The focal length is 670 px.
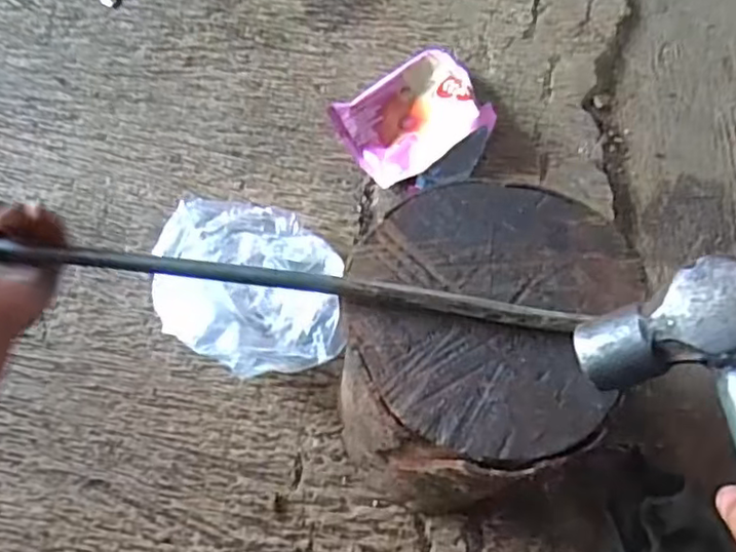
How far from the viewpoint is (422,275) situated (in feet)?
1.405

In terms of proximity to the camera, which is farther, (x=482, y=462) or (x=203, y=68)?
(x=203, y=68)

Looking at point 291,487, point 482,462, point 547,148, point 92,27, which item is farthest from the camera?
point 92,27

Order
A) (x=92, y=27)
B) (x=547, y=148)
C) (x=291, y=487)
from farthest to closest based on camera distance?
(x=92, y=27)
(x=547, y=148)
(x=291, y=487)

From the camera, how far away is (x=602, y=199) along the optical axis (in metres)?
0.671

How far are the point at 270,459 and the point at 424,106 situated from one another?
1.268ft

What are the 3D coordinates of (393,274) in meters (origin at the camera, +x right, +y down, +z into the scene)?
(0.017, -0.001, 0.428)

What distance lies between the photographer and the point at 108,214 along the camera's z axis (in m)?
0.677

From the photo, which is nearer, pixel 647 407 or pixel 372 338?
pixel 372 338

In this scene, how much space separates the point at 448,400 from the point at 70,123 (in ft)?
1.770

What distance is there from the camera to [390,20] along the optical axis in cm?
77.2

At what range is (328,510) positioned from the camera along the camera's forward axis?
56.0 cm

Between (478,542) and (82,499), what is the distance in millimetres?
330

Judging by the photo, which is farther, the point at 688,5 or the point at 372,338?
the point at 688,5

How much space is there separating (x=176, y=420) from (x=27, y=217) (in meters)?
0.239

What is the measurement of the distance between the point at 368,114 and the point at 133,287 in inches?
11.26

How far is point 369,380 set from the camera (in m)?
0.401

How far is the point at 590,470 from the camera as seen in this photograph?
0.565 meters

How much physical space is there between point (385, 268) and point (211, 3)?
509mm

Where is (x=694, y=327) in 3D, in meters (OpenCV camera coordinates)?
(0.167, 0.026, 0.334)

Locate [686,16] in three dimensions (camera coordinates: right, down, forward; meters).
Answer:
(0.386, -0.315, 0.794)

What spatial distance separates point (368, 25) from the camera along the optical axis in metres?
0.768

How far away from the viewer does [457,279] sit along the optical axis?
0.427 m
